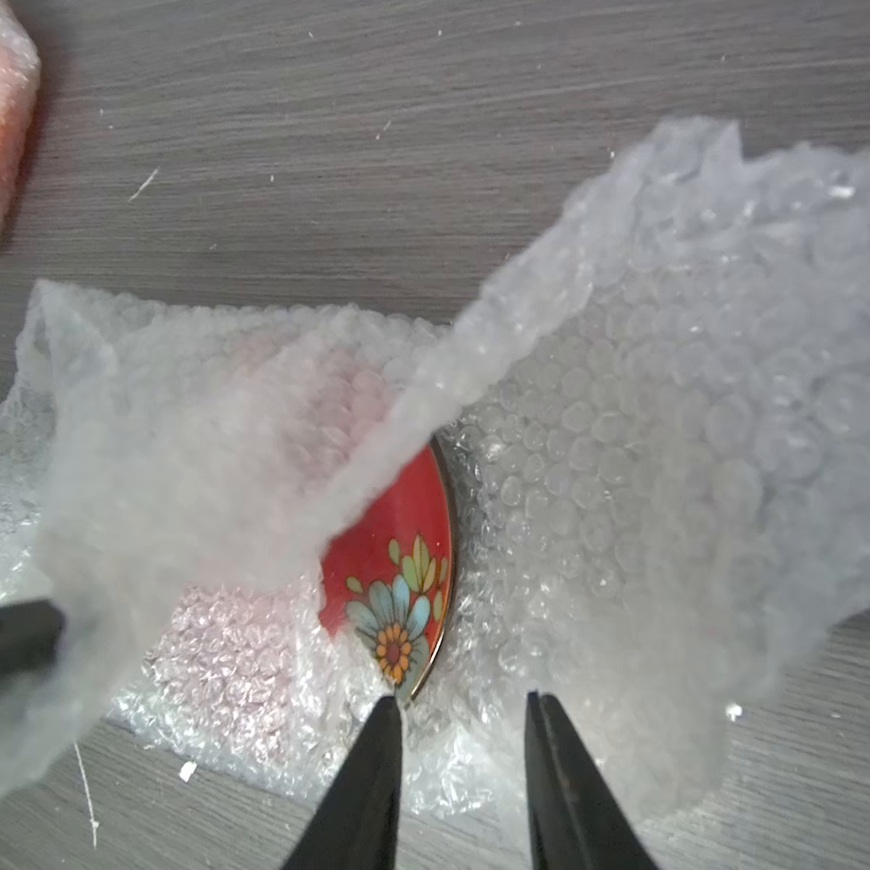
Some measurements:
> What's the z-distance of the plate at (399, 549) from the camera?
It's about 15.1 centimetres away.
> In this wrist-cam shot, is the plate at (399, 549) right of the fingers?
No
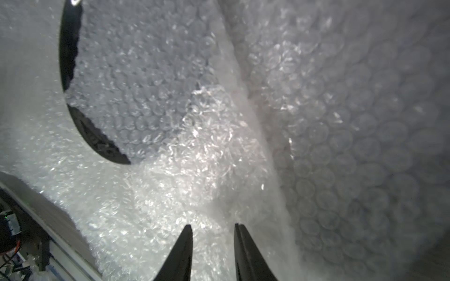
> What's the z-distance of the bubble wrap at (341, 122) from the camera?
It's about 7.5 centimetres away.
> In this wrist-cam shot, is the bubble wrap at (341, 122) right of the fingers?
Yes
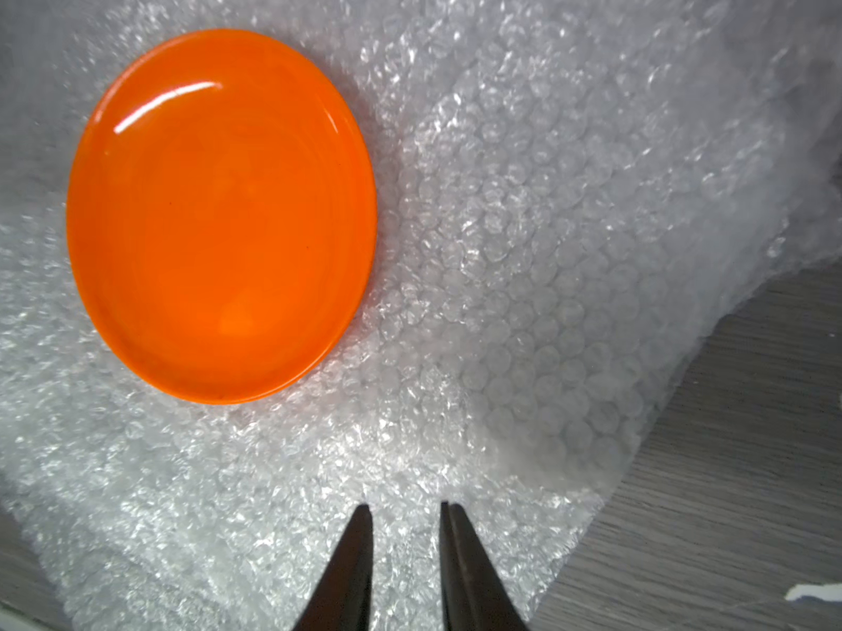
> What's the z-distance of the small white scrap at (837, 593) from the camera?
It's about 13.4 centimetres away.
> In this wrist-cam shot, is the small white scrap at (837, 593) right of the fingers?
Yes
